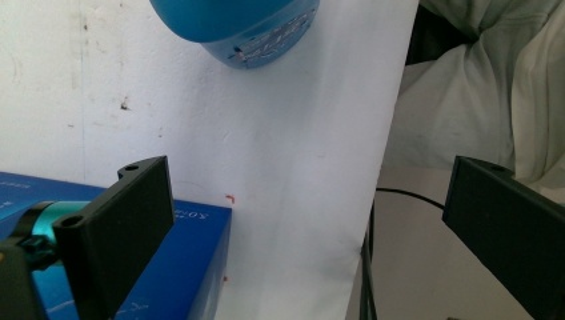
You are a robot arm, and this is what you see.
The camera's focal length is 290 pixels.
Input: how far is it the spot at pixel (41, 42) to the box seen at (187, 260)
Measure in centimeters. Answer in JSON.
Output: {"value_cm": 24.2}
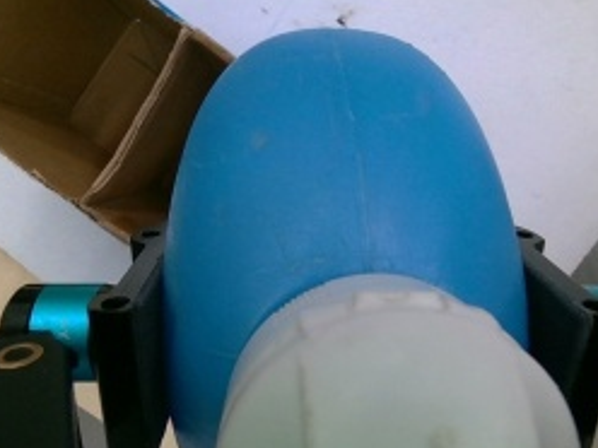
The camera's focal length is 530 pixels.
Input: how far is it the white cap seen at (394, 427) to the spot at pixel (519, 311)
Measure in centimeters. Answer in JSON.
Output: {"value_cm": 4.8}
